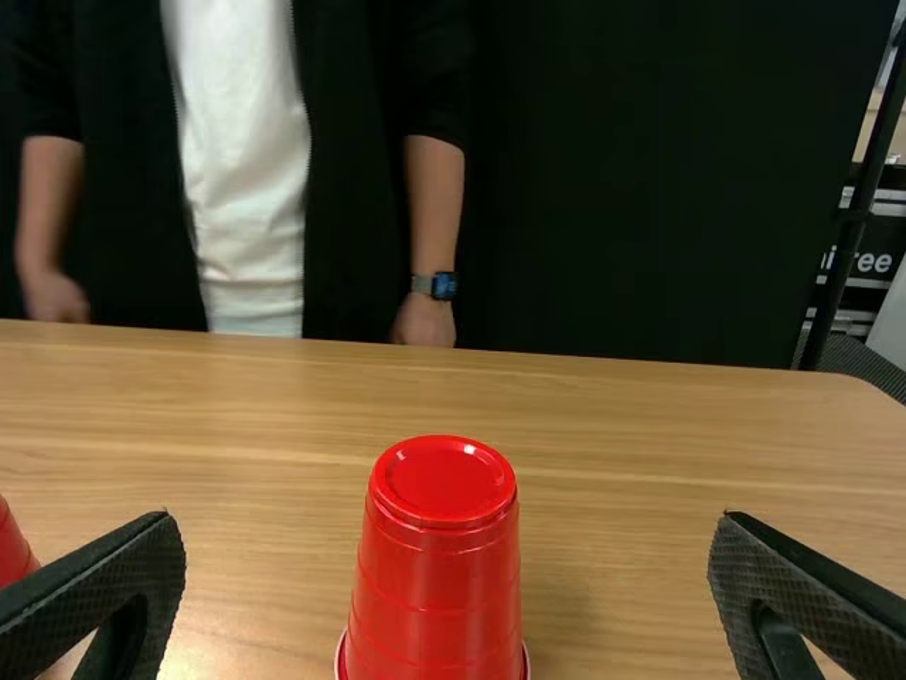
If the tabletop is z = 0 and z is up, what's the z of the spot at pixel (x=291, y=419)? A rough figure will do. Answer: 0 centimeters
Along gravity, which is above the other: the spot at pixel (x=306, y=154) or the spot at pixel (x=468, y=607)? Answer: the spot at pixel (x=306, y=154)
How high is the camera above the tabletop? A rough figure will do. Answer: 26 centimeters
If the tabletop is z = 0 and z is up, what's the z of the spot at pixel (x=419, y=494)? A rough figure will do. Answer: 11 centimeters
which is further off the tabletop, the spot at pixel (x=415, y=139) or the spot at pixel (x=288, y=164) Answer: the spot at pixel (x=415, y=139)
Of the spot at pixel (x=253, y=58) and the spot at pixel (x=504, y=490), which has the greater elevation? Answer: the spot at pixel (x=253, y=58)
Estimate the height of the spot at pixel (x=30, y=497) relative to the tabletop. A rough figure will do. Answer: 0 centimeters
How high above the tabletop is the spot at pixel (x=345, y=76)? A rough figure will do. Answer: 29 centimeters
